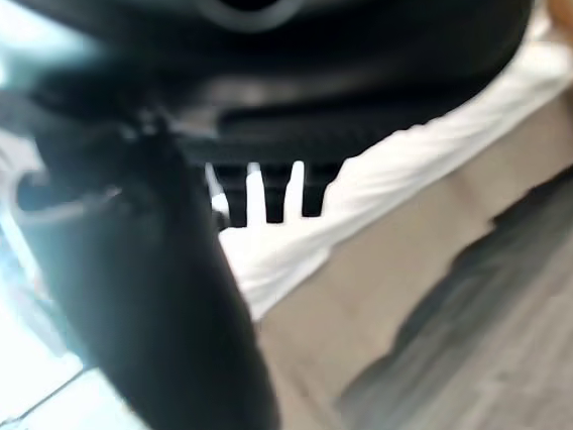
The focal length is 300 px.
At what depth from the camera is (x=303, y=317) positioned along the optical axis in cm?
70.2

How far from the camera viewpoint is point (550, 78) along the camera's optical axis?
3.461 feet

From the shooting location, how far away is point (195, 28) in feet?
0.178

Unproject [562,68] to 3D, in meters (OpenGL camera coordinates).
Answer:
(0.872, 0.462, -1.053)

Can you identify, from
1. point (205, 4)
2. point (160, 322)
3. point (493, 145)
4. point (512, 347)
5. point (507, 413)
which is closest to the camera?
point (205, 4)

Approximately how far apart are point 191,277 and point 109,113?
3.8cm

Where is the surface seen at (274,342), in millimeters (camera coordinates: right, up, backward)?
(-27, -280, -667)

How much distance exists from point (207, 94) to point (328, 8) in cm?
2.8

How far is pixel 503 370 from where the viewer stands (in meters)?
0.769

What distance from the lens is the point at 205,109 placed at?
0.219 feet

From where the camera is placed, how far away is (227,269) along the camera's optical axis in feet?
0.264

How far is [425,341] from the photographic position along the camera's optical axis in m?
0.955

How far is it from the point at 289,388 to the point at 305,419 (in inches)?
3.24

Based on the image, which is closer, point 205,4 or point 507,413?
point 205,4

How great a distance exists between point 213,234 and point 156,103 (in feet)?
0.102

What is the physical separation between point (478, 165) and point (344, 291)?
565 millimetres

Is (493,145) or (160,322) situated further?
(493,145)

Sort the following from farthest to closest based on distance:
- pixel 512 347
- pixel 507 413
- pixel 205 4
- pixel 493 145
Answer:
pixel 493 145
pixel 512 347
pixel 507 413
pixel 205 4

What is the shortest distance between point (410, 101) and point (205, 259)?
2.23 inches

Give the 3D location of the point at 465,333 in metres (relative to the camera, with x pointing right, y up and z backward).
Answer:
(0.516, -0.345, -0.914)

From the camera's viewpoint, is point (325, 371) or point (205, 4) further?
point (325, 371)

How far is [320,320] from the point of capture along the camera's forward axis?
72.0cm

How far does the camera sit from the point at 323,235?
71.6cm
